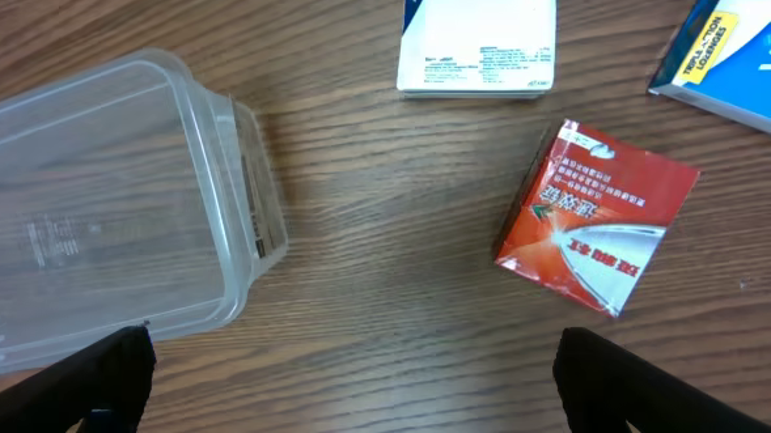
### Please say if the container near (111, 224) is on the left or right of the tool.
I'd say left.

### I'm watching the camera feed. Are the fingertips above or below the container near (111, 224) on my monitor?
The fingertips appear below the container near (111, 224) in the image.

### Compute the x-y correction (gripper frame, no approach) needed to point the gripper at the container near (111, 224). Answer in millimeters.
It's 181 mm to the left and 81 mm down in the gripper's frame.

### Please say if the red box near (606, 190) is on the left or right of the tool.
I'd say right.

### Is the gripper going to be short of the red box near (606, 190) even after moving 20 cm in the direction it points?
No.

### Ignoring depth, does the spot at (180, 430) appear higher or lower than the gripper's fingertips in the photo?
In the photo, the spot at (180, 430) appears lower than the gripper's fingertips.

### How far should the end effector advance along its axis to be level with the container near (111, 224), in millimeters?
Roughly 209 mm ahead of the tips.

